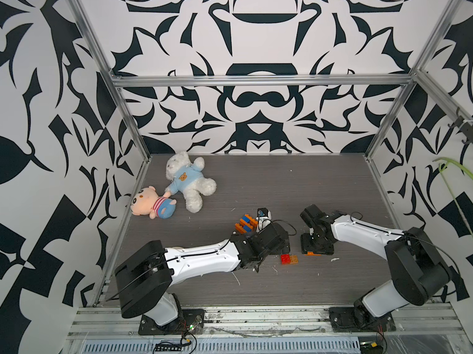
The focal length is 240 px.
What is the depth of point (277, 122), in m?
1.15
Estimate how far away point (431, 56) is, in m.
0.86
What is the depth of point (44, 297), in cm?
65.1
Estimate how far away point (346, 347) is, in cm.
71.7
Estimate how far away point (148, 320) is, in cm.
74.6
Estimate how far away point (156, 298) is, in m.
0.43
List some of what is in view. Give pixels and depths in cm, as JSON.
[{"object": "red square lego brick", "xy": [285, 258], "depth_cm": 85.7}, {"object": "aluminium frame", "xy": [437, 319], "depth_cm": 77.3}, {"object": "white teddy bear blue shirt", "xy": [186, 176], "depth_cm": 102.4}, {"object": "green hoop hanger", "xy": [441, 161], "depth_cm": 80.7}, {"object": "white cable duct", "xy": [144, 346], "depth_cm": 71.3}, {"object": "pink doll plush toy", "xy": [147, 201], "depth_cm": 94.7}]
